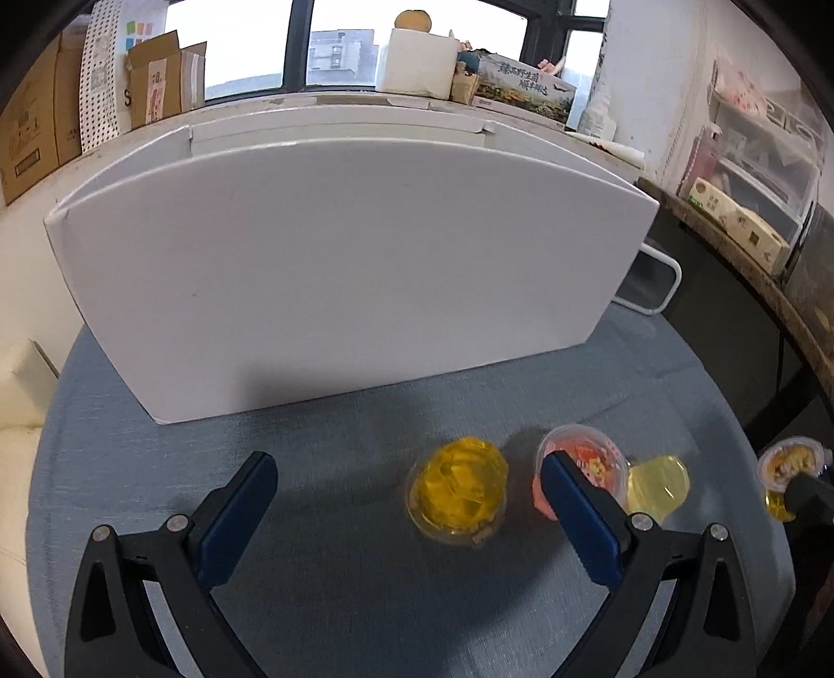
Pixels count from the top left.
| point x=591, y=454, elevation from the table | 30 mm |
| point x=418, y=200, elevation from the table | 99 mm |
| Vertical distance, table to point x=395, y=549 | 0 mm |
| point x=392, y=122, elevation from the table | 104 mm |
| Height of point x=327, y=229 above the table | 90 mm |
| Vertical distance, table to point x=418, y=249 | 80 mm |
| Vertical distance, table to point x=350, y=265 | 76 mm |
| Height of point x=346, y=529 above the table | 0 mm |
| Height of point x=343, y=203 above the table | 99 mm |
